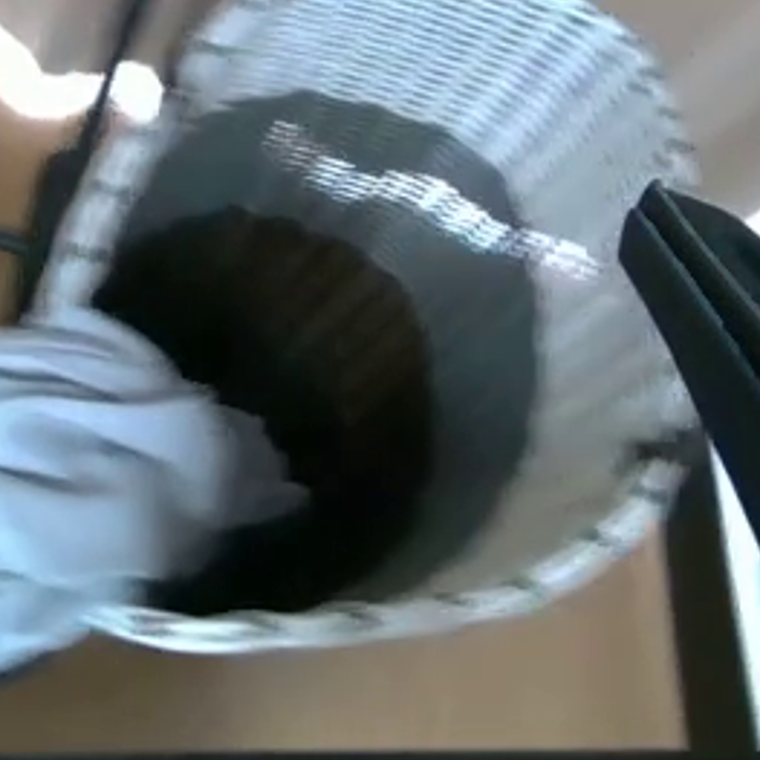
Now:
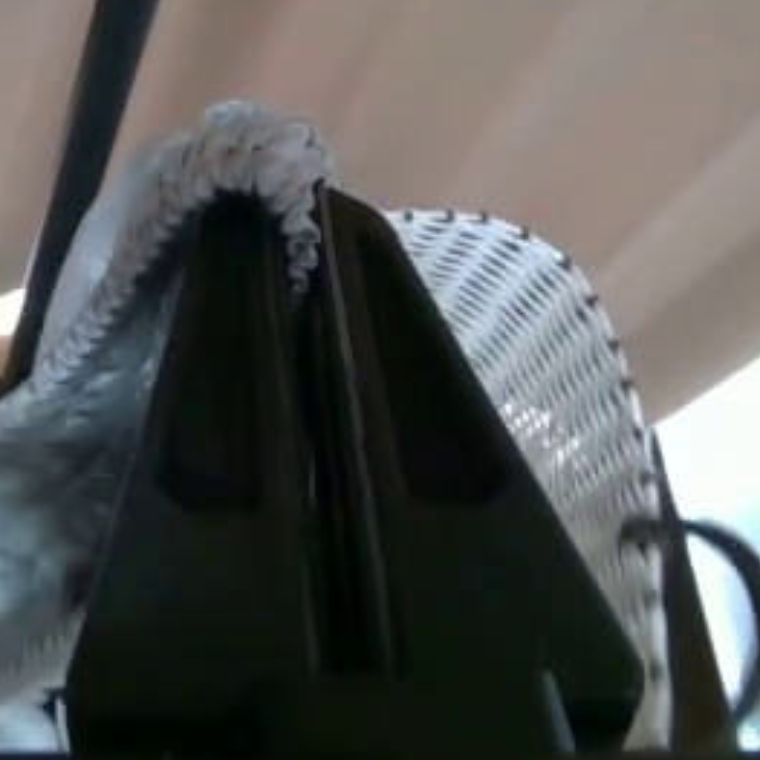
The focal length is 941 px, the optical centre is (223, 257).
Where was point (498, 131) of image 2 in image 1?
out of view
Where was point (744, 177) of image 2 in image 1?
out of view
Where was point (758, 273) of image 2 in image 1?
out of view
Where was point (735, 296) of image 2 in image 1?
out of view
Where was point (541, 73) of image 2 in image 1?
out of view
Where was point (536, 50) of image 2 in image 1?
out of view
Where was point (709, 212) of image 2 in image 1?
out of view
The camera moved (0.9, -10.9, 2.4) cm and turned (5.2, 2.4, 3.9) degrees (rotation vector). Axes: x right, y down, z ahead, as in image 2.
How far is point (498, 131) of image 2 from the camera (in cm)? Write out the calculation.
Match in image 1: out of view, so can't triangulate
Estimated depth ≈ 76.0 cm
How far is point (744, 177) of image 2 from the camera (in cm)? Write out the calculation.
Match in image 1: out of view, so can't triangulate
Estimated depth ≈ 77.8 cm
